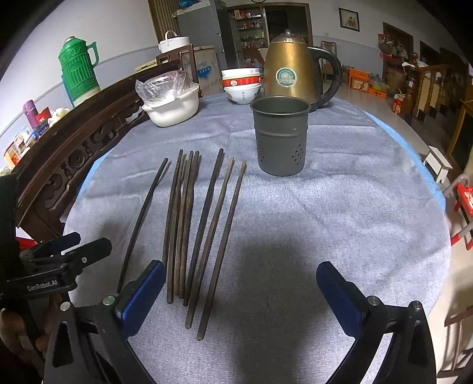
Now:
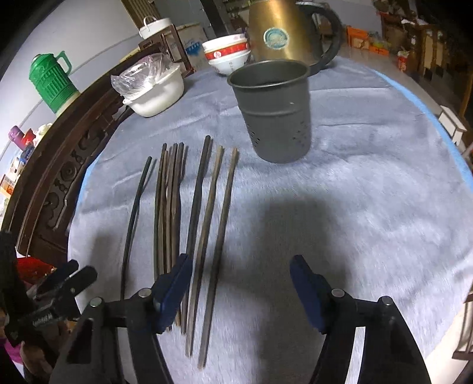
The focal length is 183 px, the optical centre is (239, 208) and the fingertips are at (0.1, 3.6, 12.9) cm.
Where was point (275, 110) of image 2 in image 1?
[282, 132]
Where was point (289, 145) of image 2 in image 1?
[288, 161]
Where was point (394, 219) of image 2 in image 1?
[368, 221]
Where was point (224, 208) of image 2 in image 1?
[232, 204]
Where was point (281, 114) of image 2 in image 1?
[286, 136]
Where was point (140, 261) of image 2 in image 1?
[148, 242]
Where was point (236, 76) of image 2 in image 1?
[257, 103]
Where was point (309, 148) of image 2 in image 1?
[302, 168]
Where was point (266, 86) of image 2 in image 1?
[278, 114]
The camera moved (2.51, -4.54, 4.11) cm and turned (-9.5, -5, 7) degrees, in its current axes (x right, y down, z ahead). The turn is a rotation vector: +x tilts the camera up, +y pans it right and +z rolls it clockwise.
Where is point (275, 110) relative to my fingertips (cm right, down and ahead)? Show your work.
Match in image 1: (282, 132)
Lens distortion: too large to triangulate
Depth by eye ≈ 14.0 cm
Right of the camera ≈ 3.2 cm
Down from the camera ≈ -8.6 cm
From the fingertips = (right, down, depth) - fingertips = (3.2, -8.6, 14.0) - (0.1, 3.6, 12.9) = (3.1, -12.2, 1.1) cm
Is that point where the fingertips would close? no
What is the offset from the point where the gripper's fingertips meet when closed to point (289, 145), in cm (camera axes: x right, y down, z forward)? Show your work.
Match in image 1: (288, 161)
Lens distortion: small
Corrected for the turn = (288, 161) rotated by (9.5, 5, -7) degrees = (301, 118)
Parallax in y = 118 - 145 = -27 px
Pixels from centre = 118 - 208 = -90 px
Depth = (focal length · move down - pixels from centre · move ahead) / parallax = (183 · (-4.54) - (-90) · 4.11) / (-27) = (-830.82 - (-369.9)) / (-27) = -460.92 / (-27) = 17.1 cm
Right of the camera ≈ 5.1 cm
Down from the camera ≈ -6.3 cm
From the fingertips = (right, down, depth) - fingertips = (5.1, -6.3, 17.1) - (0.1, 3.6, 12.9) = (5.0, -9.9, 4.2) cm
Is that point where the fingertips would close? no
